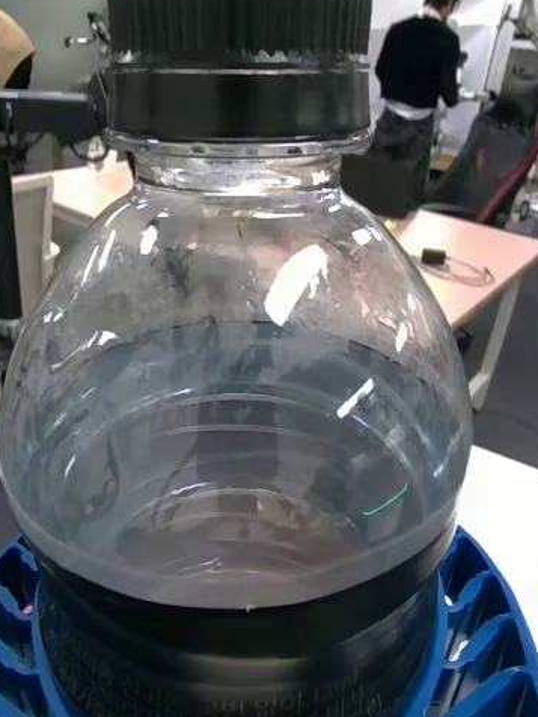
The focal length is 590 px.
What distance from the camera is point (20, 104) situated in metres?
0.596

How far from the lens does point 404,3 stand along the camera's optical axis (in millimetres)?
5270

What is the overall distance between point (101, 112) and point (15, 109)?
3.50 inches

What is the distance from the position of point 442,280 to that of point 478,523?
1079mm

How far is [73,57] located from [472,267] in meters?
7.188

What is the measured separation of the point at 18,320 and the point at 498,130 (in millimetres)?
2584

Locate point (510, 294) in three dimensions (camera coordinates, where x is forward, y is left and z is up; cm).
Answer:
(223.5, -90.2, 24.4)

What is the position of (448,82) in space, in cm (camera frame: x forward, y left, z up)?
(304.2, -94.4, 145.7)

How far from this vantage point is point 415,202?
250.0 cm

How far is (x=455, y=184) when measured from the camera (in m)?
2.791

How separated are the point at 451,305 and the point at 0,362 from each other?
1166 millimetres

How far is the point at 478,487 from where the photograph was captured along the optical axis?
798 millimetres

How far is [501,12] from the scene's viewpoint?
16.494 feet

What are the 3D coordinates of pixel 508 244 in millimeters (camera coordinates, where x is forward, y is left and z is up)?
(2059, -831, 398)

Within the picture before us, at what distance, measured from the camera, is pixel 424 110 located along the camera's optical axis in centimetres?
309.4

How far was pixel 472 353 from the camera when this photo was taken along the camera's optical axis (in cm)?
299.0

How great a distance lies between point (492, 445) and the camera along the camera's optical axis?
2.428 m
